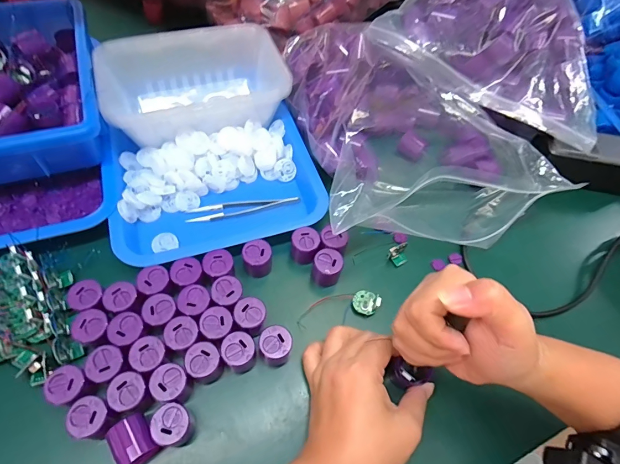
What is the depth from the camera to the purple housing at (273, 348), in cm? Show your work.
Edges: (275, 325), (275, 366)
Actual size across the line of sight ~ 3.7 cm
Size in the image = 366 - 325 = 41 px
Focal length ~ 370 px
Depth = focal length * actual size / size in the image = 370 * 3.7 / 41 = 33.4 cm
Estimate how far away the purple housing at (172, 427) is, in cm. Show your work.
Edges: (149, 424), (194, 424)
Actual size across the line of sight ~ 3.5 cm
Size in the image = 194 - 149 = 45 px
Depth = focal length * actual size / size in the image = 370 * 3.5 / 45 = 28.8 cm
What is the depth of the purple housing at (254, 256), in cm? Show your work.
Edges: (256, 239), (256, 277)
Actual size across the line of sight ~ 3.9 cm
Size in the image = 277 - 239 = 38 px
Depth = focal length * actual size / size in the image = 370 * 3.9 / 38 = 38.0 cm
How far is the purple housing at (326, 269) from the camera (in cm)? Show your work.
Edges: (327, 247), (327, 287)
Actual size across the line of sight ~ 4.0 cm
Size in the image = 287 - 247 = 40 px
Depth = focal length * actual size / size in the image = 370 * 4.0 / 40 = 37.0 cm
